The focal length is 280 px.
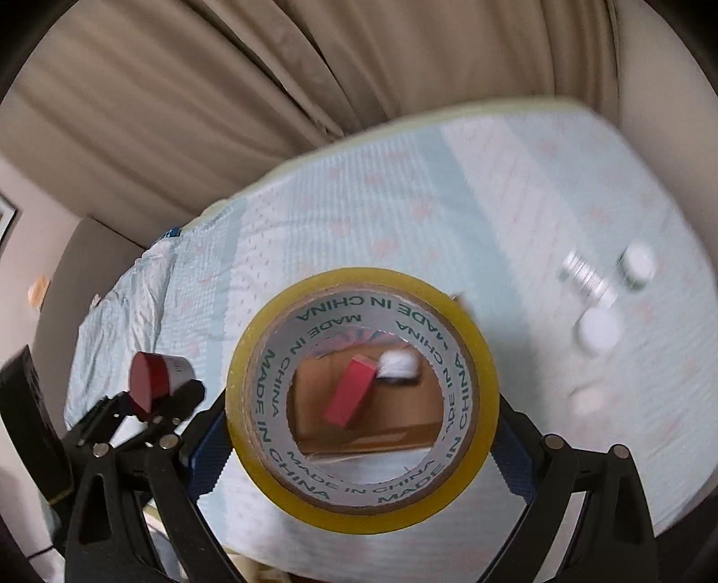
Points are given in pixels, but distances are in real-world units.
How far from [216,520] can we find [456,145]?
37.51 inches

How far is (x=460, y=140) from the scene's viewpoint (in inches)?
19.83

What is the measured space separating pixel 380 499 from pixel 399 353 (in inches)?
11.36

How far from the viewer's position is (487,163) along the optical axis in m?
0.456

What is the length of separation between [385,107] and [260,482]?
87.4 cm

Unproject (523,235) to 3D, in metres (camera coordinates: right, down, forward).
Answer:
(0.264, -0.114, 0.383)

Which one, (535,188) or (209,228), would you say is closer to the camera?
(535,188)

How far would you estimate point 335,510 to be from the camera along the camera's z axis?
0.066 metres

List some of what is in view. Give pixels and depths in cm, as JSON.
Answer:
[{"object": "yellow tape roll", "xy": [361, 401], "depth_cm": 36.0}]

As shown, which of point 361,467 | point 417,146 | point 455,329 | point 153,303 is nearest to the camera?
point 455,329

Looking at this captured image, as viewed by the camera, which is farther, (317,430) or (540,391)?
(317,430)

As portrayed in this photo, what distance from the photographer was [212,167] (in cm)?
74.9

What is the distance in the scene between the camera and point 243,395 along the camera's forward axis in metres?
0.082

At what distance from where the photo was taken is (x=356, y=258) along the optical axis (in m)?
0.495

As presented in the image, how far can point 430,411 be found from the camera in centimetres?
34.5

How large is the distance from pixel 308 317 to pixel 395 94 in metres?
0.789

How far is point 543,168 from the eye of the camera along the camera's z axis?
0.401 meters

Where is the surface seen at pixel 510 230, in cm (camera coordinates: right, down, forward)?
(24.7, -12.3, 39.4)
